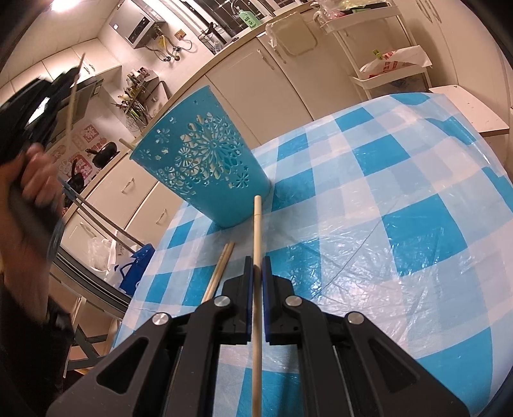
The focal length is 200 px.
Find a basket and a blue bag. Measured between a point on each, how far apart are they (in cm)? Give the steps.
Basket: pixel (205, 170), depth ≈ 20.1 cm
Blue bag: pixel (133, 269), depth ≈ 64.9 cm
Gap across the image ≈ 51.2 cm
Depth gap = 64.9 − 20.1 = 44.8 cm
Straight-line distance = √(gap across the image² + depth gap²) = √(51.2² + 44.8²) = 68.0 cm
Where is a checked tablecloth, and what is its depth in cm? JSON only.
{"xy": [385, 225], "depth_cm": 13.2}
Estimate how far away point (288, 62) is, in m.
0.768
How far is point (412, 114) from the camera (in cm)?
17.8
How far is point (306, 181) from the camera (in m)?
0.233
